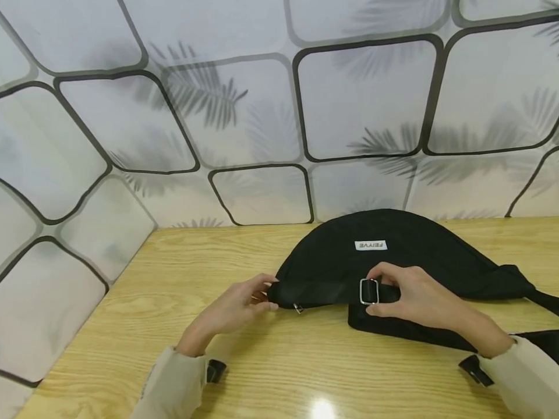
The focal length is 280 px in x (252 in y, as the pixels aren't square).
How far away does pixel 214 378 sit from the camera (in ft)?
1.22

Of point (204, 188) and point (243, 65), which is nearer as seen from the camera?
point (243, 65)

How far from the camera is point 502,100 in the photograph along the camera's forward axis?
38.3 centimetres

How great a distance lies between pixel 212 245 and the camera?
0.64m

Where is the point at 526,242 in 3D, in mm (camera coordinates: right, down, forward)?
(458, 67, 498)

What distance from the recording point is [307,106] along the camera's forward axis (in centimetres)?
42.7

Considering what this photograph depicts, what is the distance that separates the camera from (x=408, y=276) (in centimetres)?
34.8

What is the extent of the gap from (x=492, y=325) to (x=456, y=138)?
305mm

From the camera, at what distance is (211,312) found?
1.224 feet

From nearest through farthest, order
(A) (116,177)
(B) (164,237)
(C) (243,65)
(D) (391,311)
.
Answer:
(D) (391,311), (C) (243,65), (A) (116,177), (B) (164,237)

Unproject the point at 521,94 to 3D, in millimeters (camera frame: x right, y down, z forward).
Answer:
(339, -179, 376)

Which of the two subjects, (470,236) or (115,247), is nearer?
(470,236)

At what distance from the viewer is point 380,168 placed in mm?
503

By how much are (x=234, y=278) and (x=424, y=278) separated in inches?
13.39

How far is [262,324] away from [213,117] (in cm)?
38.3

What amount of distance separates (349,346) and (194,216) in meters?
0.44

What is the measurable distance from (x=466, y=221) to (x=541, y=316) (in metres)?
0.23

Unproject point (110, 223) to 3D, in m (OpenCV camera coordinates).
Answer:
(-0.339, 0.032, 0.578)

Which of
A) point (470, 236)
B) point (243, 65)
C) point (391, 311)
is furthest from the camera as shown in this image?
point (470, 236)

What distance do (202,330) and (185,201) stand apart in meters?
0.34

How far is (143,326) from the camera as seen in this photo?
48.5 centimetres

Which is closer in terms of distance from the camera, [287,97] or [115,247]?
[287,97]

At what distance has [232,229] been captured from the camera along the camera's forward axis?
67.3 cm
